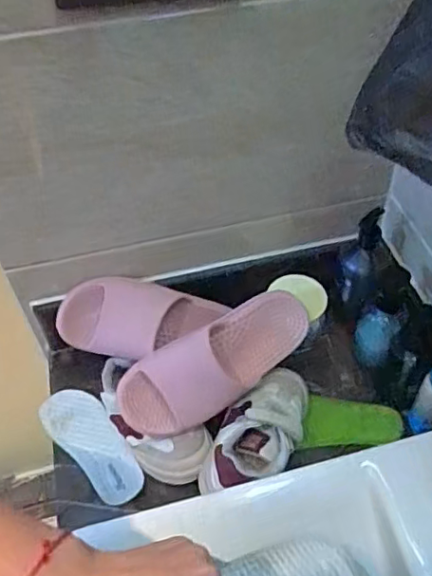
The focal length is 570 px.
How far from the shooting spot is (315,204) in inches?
27.81

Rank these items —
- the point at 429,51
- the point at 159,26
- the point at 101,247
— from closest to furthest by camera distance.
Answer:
1. the point at 429,51
2. the point at 159,26
3. the point at 101,247

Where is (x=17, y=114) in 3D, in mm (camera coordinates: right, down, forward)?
(-182, -160, 517)

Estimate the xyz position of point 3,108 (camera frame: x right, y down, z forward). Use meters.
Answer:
(-0.192, -0.162, 0.509)

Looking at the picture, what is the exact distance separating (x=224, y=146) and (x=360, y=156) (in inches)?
6.59

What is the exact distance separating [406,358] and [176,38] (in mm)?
442

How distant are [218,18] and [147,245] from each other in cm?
30.1

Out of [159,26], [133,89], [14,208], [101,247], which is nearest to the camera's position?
[159,26]

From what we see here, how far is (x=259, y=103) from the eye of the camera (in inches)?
22.45

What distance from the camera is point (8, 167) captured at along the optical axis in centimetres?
57.0

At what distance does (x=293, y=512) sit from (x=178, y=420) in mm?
175

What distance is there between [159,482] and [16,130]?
42.4 centimetres

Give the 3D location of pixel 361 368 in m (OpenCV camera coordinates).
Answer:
(0.192, 0.105, 0.753)

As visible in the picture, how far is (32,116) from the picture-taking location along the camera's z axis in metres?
0.52

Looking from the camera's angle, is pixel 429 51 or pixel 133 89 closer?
pixel 429 51

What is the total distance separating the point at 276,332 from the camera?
2.229ft

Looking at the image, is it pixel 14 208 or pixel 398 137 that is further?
pixel 14 208

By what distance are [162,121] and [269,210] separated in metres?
0.20

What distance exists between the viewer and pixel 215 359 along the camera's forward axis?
67.2 cm

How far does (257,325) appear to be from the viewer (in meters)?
0.68

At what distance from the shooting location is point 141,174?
617 mm

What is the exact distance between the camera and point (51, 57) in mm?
478
